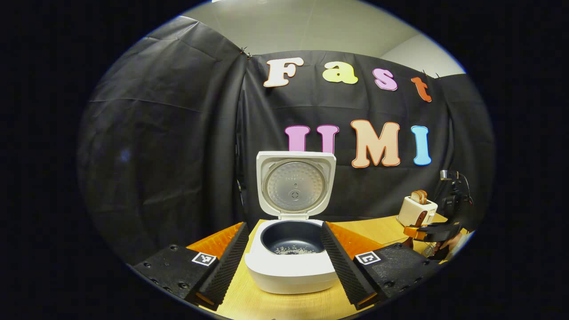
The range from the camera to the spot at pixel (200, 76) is 0.480m.
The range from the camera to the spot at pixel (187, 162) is 0.491m.
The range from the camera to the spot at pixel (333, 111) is 0.755m.
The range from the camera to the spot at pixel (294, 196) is 0.415m.
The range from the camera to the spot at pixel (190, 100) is 0.465m.
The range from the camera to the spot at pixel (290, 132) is 0.845m.
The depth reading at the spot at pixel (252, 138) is 0.816m.
